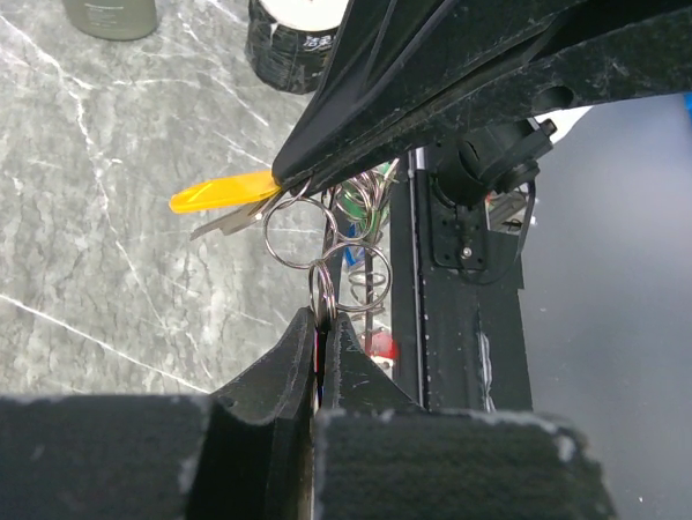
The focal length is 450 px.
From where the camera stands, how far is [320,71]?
1.603ft

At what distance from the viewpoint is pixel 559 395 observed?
47.6 centimetres

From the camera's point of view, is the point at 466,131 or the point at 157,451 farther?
the point at 466,131

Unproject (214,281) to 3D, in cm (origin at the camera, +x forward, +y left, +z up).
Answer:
(42.0, 12.3, -2.0)

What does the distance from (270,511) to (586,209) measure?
61.1 cm

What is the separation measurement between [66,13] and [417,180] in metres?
0.410

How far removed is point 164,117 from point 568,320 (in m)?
0.490

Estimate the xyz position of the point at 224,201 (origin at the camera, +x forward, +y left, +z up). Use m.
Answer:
(0.143, 0.038, 0.018)

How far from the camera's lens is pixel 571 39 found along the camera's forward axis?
92mm

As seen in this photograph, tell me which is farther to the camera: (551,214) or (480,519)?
(551,214)

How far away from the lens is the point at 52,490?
29 mm

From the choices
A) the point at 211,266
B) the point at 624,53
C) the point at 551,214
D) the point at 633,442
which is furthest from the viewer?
the point at 551,214

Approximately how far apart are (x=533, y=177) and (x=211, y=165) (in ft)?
1.025

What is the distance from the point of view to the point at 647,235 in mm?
590

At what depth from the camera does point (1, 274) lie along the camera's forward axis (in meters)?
0.374

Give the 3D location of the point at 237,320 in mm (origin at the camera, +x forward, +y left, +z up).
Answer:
(414, 100, -56)

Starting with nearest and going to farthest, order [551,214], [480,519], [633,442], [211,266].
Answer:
[480,519]
[211,266]
[633,442]
[551,214]

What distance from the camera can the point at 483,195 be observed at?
48.9 cm

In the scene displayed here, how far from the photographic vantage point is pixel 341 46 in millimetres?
134

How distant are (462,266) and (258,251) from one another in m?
0.216

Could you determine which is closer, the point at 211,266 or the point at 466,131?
the point at 466,131

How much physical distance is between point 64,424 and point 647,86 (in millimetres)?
114

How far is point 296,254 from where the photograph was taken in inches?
17.76
